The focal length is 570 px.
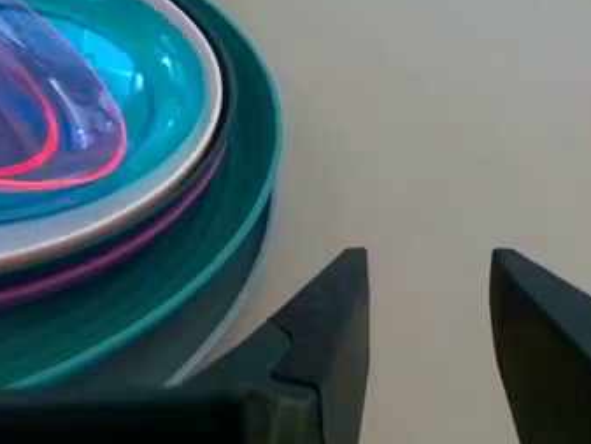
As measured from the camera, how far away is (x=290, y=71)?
33.4 centimetres

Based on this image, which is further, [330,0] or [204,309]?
[330,0]

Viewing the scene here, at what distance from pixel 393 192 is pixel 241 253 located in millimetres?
95

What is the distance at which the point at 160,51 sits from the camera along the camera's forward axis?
249 millimetres

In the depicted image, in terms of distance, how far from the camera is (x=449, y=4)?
436mm

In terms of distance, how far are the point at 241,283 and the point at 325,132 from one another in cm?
11.5

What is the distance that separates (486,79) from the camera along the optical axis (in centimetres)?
37.4

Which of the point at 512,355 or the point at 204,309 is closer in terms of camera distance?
the point at 512,355

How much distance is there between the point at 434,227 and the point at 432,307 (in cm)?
4.7

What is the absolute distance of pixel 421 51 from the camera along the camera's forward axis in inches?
14.92

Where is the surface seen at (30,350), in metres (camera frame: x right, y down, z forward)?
(-0.075, 0.036, 0.179)

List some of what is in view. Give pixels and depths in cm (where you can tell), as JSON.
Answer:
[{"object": "clear blue plate", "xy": [148, 78]}, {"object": "pale pink plate", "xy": [213, 86], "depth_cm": 23.6}]

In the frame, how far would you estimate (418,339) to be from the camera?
23.2 centimetres

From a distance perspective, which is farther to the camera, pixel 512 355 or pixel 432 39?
pixel 432 39

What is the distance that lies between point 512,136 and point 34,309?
0.896ft

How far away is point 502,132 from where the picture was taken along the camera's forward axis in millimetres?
337

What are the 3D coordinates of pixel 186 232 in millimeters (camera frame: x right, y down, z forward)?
(-38, 3, 212)

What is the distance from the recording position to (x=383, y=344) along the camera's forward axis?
227mm
